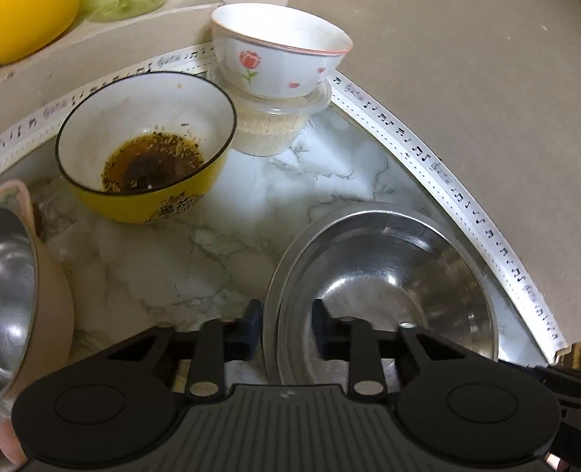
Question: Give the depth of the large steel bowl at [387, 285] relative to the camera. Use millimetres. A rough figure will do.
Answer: 213

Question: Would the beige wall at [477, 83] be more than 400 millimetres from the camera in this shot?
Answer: no

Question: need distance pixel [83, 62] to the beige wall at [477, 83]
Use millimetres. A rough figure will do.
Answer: 307

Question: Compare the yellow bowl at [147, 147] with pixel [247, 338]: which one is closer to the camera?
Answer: pixel [247, 338]

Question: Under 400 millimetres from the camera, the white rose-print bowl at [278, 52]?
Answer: yes

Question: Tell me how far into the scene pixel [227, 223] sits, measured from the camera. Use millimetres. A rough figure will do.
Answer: 222

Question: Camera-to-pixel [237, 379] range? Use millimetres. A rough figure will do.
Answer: 169

